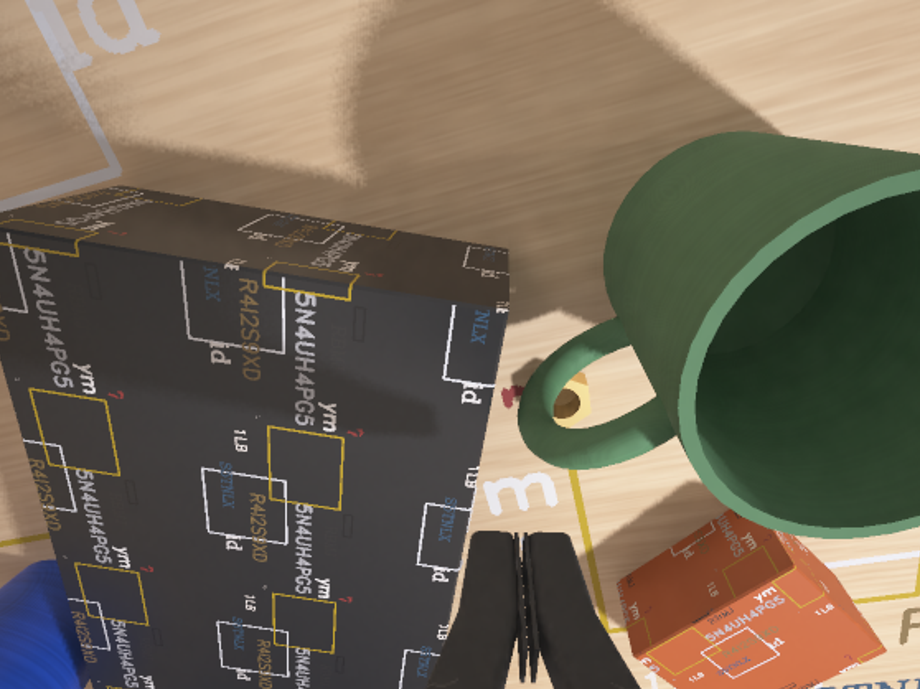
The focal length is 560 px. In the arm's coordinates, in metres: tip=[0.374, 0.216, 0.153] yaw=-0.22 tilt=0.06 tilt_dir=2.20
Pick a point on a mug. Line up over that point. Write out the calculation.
Mug: pixel (813, 346)
Going straight down, the gripper lands at: (514, 360)
Gap right in the picture ≈ 0.090 m
Gap up in the picture ≈ 0.019 m
Picture right, in the arm's axes = (cos(yaw), sin(yaw)) = (cos(-0.22), sin(-0.22)) = (0.976, -0.218)
Picture up, in the arm's axes = (-sin(yaw), cos(yaw)) = (0.218, 0.976)
Move = gap right × picture right + gap up × picture up = 0.090 × (0.976, -0.218) + 0.019 × (0.218, 0.976) = (0.092, -0.001) m
Target = tip + move = (0.374, 0.216) + (0.092, -0.001) = (0.466, 0.215) m
Distance to move = √(0.092² + (-0.001)²) = 0.092 m
Lined up to begin with (within 0.02 m)? 0.092 ≥ 0.02, so no
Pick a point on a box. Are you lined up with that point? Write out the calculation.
Box: pixel (248, 467)
Going straight down, the gripper lands at: (514, 360)
Gap right in the picture ≈ -0.075 m
Gap up in the picture ≈ -0.007 m
Picture right, in the arm's axes = (cos(yaw), sin(yaw)) = (cos(-0.22), sin(-0.22)) = (0.976, -0.218)
Picture up, in the arm's axes = (-sin(yaw), cos(yaw)) = (0.218, 0.976)
Move = gap right × picture right + gap up × picture up = -0.075 × (0.976, -0.218) + (-0.007) × (0.218, 0.976) = (-0.075, 0.010) m
Target = tip + move = (0.374, 0.216) + (-0.075, 0.010) = (0.299, 0.226) m
Distance to move = √((-0.075)² + 0.010²) = 0.076 m
Lined up (within 0.02 m)? 0.076 ≥ 0.02, so no
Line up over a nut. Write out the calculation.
Nut: pixel (576, 404)
Going straight down, the gripper lands at: (514, 360)
Gap right in the picture ≈ 0.024 m
Gap up in the picture ≈ -0.014 m
Picture right, in the arm's axes = (cos(yaw), sin(yaw)) = (cos(-0.22), sin(-0.22)) = (0.976, -0.218)
Picture up, in the arm's axes = (-sin(yaw), cos(yaw)) = (0.218, 0.976)
Move = gap right × picture right + gap up × picture up = 0.024 × (0.976, -0.218) + (-0.014) × (0.218, 0.976) = (0.020, -0.019) m
Target = tip + move = (0.374, 0.216) + (0.020, -0.019) = (0.394, 0.197) m
Distance to move = √(0.020² + (-0.019)²) = 0.028 m
Lined up to begin with (within 0.02 m)? 0.028 ≥ 0.02, so no
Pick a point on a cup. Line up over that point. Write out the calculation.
Cup: pixel (9, 683)
Going straight down, the gripper lands at: (514, 360)
Gap right in the picture ≈ -0.191 m
Gap up in the picture ≈ -0.117 m
Picture right, in the arm's axes = (cos(yaw), sin(yaw)) = (cos(-0.22), sin(-0.22)) = (0.976, -0.218)
Picture up, in the arm's axes = (-sin(yaw), cos(yaw)) = (0.218, 0.976)
Move = gap right × picture right + gap up × picture up = -0.191 × (0.976, -0.218) + (-0.117) × (0.218, 0.976) = (-0.212, -0.073) m
Target = tip + move = (0.374, 0.216) + (-0.212, -0.073) = (0.162, 0.143) m
Distance to move = √((-0.212)² + (-0.073)²) = 0.224 m
Lined up to begin with (within 0.02 m)? 0.224 ≥ 0.02, so no
